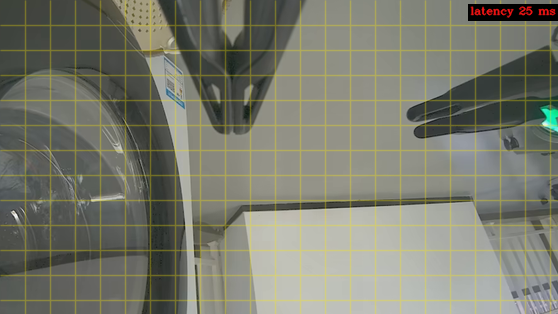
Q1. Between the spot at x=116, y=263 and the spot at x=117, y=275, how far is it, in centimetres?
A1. 1.5

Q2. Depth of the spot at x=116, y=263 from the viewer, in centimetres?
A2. 38.2

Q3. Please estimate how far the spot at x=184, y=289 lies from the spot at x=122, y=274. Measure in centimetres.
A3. 8.6

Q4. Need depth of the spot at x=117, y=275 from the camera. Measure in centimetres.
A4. 37.8

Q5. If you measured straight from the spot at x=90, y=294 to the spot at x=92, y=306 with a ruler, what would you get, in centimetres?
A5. 1.5

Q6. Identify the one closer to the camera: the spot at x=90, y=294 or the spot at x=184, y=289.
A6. spot at x=90, y=294

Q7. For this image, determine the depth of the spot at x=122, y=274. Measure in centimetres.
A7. 38.2

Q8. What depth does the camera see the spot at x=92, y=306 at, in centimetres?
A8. 34.3

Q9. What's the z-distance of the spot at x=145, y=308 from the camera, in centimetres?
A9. 38.2

